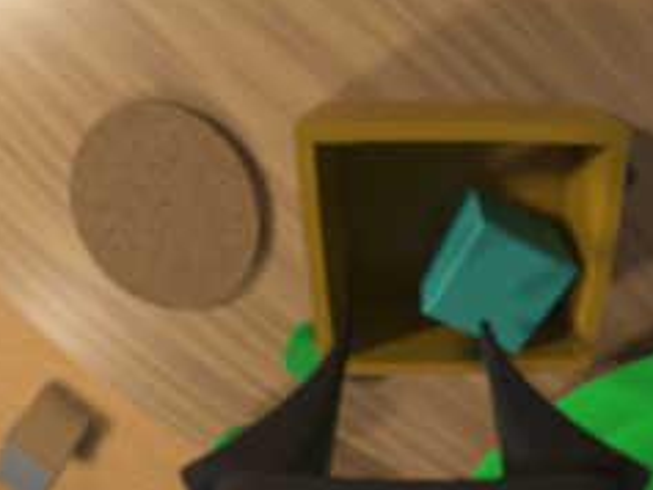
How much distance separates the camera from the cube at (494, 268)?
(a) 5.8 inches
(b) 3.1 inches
a
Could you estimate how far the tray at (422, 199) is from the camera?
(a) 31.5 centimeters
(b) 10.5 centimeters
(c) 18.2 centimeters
c
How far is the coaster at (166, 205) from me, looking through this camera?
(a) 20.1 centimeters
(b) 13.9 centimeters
a
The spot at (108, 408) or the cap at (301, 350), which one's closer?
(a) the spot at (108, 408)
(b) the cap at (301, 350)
b
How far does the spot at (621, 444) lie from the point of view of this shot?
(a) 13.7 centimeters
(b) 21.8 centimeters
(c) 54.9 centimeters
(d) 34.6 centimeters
b
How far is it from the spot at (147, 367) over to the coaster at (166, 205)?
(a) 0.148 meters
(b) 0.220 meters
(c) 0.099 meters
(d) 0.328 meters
c
